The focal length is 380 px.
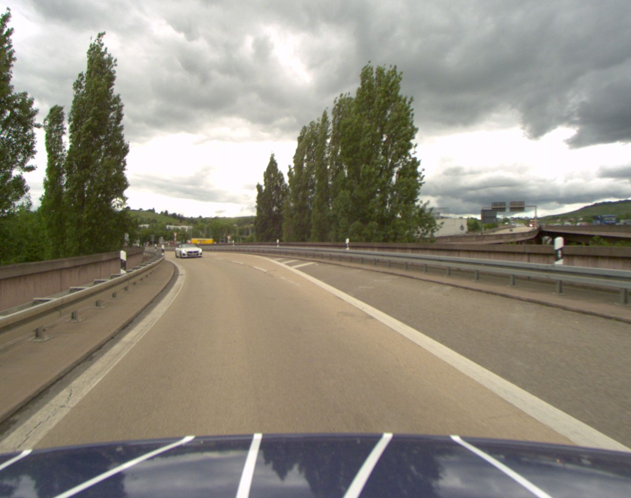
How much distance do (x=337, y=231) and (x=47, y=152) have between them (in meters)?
25.3

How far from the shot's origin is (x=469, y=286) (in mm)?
11451

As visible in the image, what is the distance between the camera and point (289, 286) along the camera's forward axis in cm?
1256

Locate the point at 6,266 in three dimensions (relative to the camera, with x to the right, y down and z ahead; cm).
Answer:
(-1266, 71, 1403)

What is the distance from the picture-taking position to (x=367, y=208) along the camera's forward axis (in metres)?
33.2

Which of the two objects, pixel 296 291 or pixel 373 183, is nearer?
pixel 296 291

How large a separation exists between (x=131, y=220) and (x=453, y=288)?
22.5 metres

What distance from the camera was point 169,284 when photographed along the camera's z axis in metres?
13.9

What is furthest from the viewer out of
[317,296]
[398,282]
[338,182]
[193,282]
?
[338,182]

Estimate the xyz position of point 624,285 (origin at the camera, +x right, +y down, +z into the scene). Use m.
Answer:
(4.97, 0.59, 7.16)

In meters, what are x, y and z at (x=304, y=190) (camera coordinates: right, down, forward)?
(-1.73, -7.64, 50.49)

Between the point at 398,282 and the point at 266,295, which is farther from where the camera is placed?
the point at 398,282

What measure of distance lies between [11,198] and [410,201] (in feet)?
98.0

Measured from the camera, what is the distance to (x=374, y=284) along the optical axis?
12770 mm

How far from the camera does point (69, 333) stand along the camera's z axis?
20.2ft

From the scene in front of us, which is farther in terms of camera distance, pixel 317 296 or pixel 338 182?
pixel 338 182

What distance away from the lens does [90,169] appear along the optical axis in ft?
75.0

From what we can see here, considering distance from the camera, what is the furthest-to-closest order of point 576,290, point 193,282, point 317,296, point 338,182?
point 338,182 → point 193,282 → point 317,296 → point 576,290

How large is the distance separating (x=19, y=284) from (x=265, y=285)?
781 centimetres

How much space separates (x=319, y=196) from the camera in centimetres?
4417

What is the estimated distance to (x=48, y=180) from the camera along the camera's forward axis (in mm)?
23570

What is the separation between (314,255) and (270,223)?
3049 cm

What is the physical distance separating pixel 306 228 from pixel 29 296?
44031mm
